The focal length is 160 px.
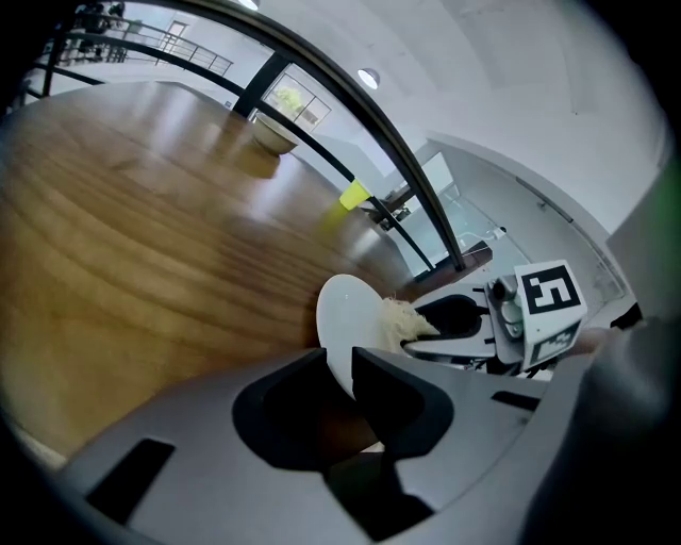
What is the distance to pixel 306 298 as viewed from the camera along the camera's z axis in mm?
150

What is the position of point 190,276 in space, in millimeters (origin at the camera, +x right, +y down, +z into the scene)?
(-97, 3, 83)

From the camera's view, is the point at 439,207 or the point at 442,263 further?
the point at 442,263

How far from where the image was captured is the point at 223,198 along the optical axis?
0.135 m

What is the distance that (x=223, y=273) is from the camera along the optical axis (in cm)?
10.2

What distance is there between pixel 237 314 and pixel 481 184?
183.79 inches

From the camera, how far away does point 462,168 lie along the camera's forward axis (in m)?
2.641

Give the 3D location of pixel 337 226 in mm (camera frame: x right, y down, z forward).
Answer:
(-6, -88, 311)

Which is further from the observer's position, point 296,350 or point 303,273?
point 303,273

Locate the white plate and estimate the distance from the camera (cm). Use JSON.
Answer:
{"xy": [343, 318], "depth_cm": 15.6}

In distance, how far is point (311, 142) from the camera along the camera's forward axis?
0.458m

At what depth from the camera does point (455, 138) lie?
1701 mm

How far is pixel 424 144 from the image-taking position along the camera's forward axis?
7.939ft

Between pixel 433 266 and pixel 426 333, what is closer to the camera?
pixel 426 333

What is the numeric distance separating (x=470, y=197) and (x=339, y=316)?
4.636 metres

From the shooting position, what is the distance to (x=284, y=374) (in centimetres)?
6.5

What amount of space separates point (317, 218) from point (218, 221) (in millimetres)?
166

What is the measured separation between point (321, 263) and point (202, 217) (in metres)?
0.136
